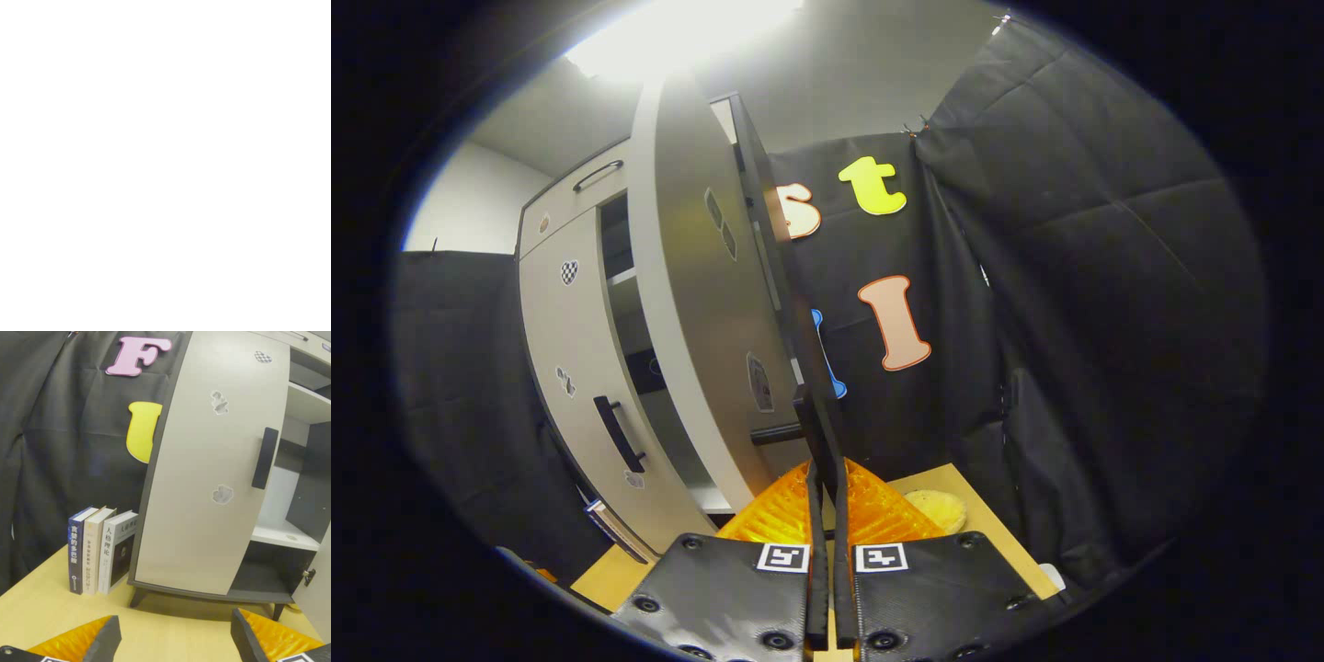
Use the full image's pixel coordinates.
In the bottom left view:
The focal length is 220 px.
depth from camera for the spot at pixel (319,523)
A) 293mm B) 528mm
B
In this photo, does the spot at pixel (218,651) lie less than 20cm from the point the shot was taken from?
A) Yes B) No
B
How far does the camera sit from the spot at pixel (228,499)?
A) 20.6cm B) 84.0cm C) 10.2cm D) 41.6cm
D
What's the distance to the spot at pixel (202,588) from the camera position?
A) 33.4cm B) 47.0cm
B
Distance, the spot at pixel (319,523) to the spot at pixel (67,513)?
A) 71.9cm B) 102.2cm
B
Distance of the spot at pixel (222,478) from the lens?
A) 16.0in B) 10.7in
A
